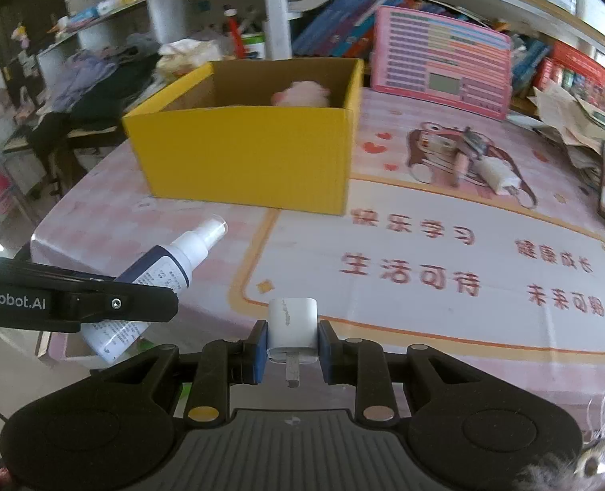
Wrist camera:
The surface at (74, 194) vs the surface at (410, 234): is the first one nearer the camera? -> no
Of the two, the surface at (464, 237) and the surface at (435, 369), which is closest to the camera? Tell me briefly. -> The surface at (435, 369).
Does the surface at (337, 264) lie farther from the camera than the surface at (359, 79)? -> no
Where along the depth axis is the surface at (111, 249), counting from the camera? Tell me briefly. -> Close to 29.2 cm.
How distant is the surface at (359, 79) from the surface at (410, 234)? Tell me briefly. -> That's roughly 21.6 cm.
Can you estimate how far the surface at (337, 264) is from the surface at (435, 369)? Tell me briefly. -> Estimated: 19.1 cm.
